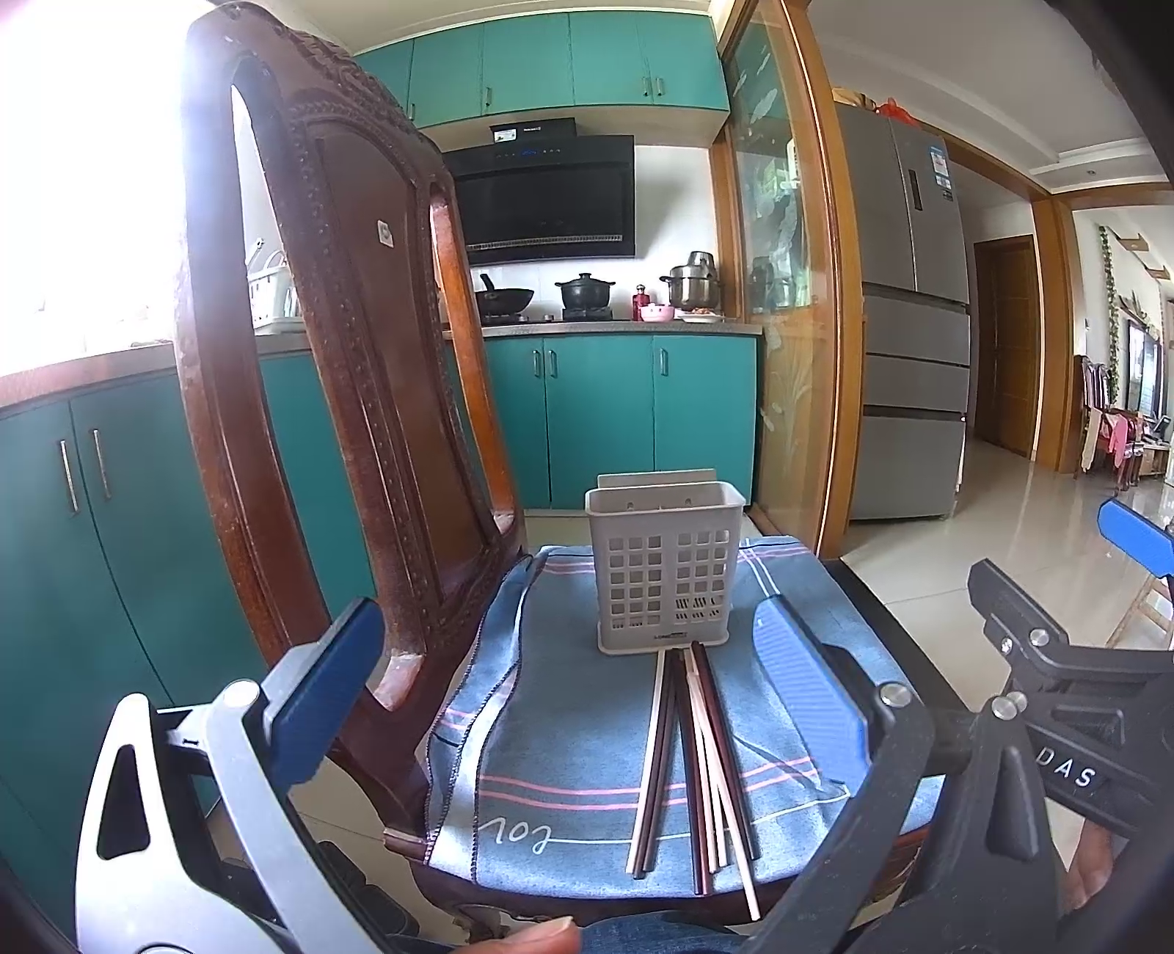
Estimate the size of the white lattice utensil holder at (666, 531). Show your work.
Actual span ≈ 18.0 cm
Opposite edges: (663, 471), (673, 647)
Span in pixels = √((673 - 663)² + (647 - 471)²) = 176 px
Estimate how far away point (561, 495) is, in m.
1.868
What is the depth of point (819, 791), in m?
0.225
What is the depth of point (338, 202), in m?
0.255
